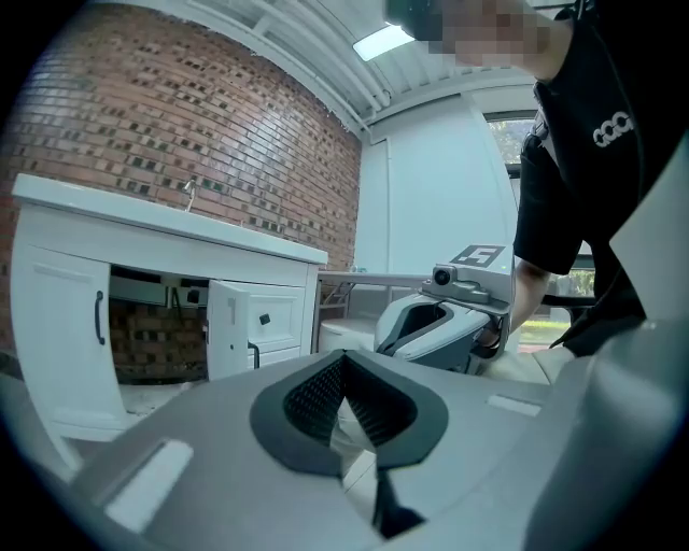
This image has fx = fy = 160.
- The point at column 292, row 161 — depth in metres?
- 1.06 m.
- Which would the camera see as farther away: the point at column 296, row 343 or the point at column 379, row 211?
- The point at column 379, row 211.
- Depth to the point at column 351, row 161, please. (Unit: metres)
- 1.64 m.
